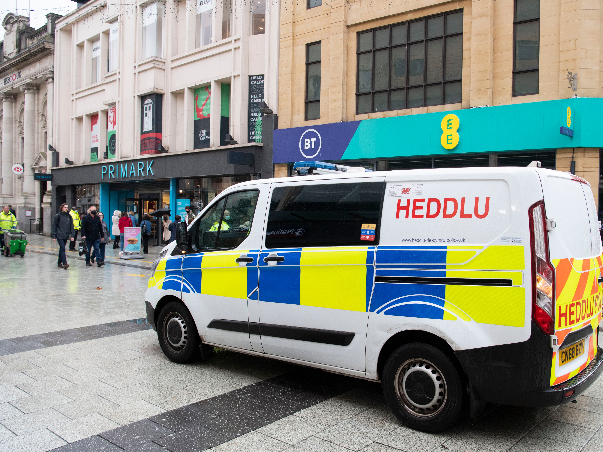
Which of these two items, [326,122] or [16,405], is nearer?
[16,405]

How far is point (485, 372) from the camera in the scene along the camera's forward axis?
3.45 m

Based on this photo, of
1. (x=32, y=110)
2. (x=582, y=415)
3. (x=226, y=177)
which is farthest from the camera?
(x=32, y=110)

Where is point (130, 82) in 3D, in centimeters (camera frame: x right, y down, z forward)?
(-822, -691, 2395)

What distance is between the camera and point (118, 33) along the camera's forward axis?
82.0 feet

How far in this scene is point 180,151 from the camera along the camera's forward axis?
69.0 ft

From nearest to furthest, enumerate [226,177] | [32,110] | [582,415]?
[582,415], [226,177], [32,110]

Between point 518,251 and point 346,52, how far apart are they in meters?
13.9

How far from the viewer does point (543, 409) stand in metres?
4.25

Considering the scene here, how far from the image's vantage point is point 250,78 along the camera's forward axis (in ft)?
61.3

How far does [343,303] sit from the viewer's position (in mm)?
4153

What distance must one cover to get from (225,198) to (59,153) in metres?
27.9

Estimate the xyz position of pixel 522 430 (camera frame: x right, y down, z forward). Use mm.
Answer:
(1691, 1565, 3791)

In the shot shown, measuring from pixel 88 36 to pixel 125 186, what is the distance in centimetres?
890

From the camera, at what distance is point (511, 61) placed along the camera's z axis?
511 inches

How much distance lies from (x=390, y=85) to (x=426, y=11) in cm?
227

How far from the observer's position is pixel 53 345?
20.5ft

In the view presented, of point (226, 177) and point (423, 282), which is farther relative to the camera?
point (226, 177)

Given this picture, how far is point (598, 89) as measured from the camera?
1183 centimetres

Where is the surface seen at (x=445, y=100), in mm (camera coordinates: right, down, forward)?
(4074, -3558, 14021)

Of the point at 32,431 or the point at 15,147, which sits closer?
the point at 32,431

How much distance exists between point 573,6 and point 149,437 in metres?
13.2

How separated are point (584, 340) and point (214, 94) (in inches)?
711
